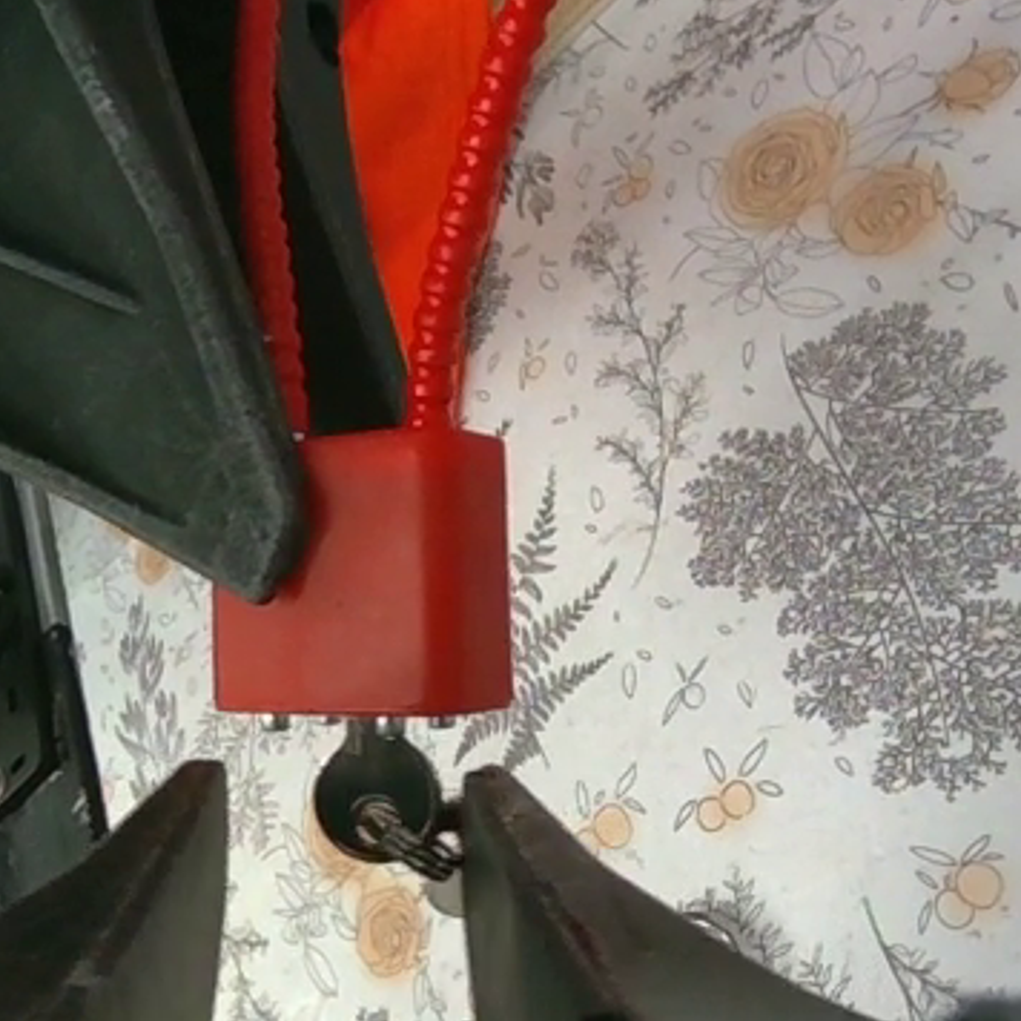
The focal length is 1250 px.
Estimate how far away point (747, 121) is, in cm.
37.6
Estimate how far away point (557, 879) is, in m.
0.103
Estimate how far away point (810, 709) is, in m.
0.308
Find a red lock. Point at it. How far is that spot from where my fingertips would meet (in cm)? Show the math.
Where the fingertips would meet: at (343, 786), depth ≈ 14.9 cm
Red lock: at (377, 640), depth ≈ 13.2 cm
Ahead = object depth − fingertip depth = 13.2 − 14.9 = -1.7 cm
Right of the fingertips ≈ 0.4 cm
Down from the fingertips ≈ -1.8 cm
Straight-line distance = √(ahead² + right² + down²) = √((-1.7)² + 0.4² + (-1.8)²) = 2.5 cm
